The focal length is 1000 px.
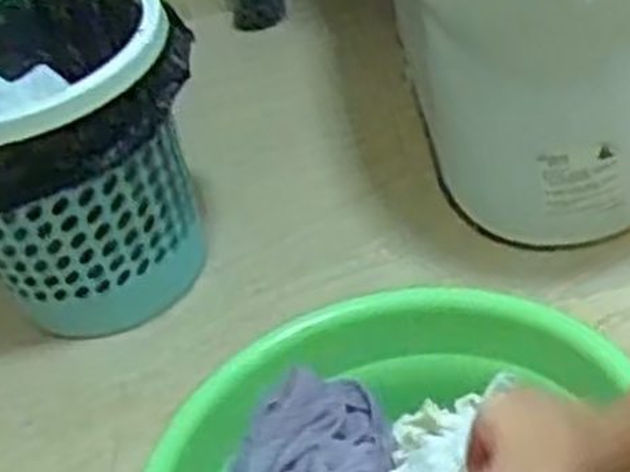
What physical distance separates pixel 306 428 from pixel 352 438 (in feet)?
0.129

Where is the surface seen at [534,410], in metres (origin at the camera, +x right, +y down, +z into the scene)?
(0.112, 0.090, 0.501)

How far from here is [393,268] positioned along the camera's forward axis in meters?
0.975

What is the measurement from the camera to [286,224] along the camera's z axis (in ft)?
3.552

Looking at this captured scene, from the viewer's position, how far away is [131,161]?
2.915ft

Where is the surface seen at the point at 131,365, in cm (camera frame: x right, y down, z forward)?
(-16.3, 11.8, 93.8)

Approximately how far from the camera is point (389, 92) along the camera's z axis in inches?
46.81

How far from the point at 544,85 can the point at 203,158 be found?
42.6 centimetres

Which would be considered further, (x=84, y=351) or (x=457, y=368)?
(x=84, y=351)

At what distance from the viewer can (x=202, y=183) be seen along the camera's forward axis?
1.102m

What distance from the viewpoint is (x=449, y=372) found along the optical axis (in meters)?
0.792

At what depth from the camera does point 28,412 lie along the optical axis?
36.99 inches

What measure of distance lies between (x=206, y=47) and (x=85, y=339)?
18.15 inches

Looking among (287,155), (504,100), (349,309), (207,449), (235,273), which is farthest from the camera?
(287,155)

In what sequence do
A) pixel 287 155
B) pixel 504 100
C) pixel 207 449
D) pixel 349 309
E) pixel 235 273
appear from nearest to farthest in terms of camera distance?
pixel 207 449 < pixel 349 309 < pixel 504 100 < pixel 235 273 < pixel 287 155

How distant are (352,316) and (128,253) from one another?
0.266m

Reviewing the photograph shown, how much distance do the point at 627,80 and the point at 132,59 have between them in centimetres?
41.3

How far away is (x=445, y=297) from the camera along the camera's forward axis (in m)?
0.777

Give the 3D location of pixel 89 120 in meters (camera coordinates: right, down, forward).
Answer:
(-0.174, -0.091, 0.834)

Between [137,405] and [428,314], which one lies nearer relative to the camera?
[428,314]

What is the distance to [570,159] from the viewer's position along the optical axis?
904 millimetres

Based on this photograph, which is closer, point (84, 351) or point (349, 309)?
point (349, 309)

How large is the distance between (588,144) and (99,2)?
1.583 feet
